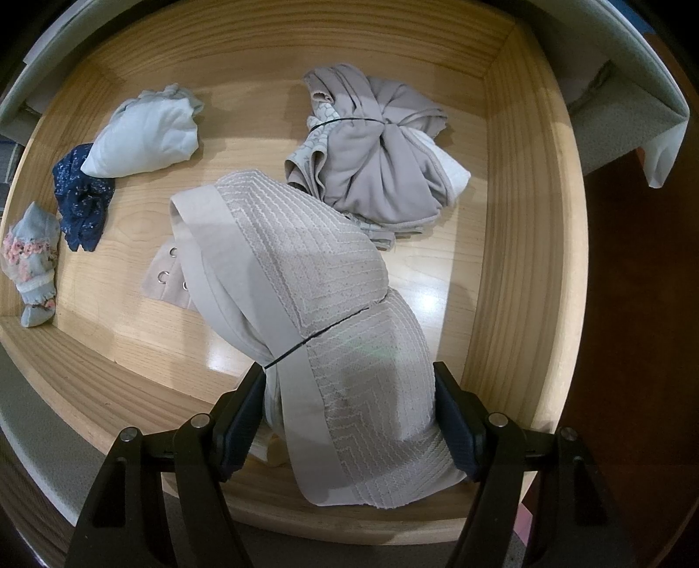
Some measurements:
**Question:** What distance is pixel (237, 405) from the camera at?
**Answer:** Roughly 7.7 cm from the viewpoint.

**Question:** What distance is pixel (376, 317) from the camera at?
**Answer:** Roughly 9.6 cm from the viewpoint.

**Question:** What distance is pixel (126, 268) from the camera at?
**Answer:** Roughly 17.3 cm from the viewpoint.

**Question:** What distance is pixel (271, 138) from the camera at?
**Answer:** Roughly 17.7 cm from the viewpoint.

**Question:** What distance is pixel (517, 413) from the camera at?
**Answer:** Roughly 9.4 cm from the viewpoint.

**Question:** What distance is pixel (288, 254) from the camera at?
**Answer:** Roughly 8.7 cm from the viewpoint.

